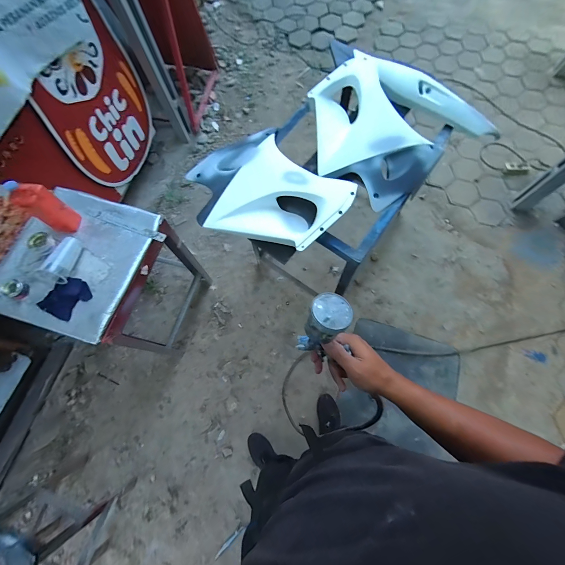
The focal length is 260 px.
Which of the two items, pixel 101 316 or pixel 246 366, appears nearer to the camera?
pixel 101 316

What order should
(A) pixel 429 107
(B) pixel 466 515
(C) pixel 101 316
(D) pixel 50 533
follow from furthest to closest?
(D) pixel 50 533, (A) pixel 429 107, (C) pixel 101 316, (B) pixel 466 515

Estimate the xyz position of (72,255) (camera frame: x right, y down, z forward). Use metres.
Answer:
(-0.730, -0.093, 0.920)

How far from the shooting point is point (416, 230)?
5.660 ft

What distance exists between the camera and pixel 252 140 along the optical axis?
99.0cm

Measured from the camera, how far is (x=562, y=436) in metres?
1.242

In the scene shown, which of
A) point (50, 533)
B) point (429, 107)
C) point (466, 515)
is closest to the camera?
point (466, 515)

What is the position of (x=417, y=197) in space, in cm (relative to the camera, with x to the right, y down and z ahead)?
(91.2, -57.5, 178.8)

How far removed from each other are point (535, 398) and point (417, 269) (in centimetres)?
85.5

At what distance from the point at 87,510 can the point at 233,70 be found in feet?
9.983

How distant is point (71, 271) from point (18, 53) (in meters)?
0.805

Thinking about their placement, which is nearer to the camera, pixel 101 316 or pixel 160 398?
pixel 101 316

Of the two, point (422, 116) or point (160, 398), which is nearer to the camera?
point (422, 116)

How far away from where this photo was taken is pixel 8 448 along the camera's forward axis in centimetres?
131.6

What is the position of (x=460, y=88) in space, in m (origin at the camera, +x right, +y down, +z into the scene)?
(1.341, -1.456, 1.990)

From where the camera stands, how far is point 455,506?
0.230m

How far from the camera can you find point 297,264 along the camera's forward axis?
1650 millimetres

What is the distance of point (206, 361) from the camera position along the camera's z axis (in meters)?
1.526

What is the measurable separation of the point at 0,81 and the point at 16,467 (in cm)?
169.6

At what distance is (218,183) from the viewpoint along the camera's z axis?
949 millimetres

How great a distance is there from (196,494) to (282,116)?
2494 mm

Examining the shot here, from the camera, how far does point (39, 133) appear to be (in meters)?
1.087

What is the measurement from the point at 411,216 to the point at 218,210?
4.494 feet
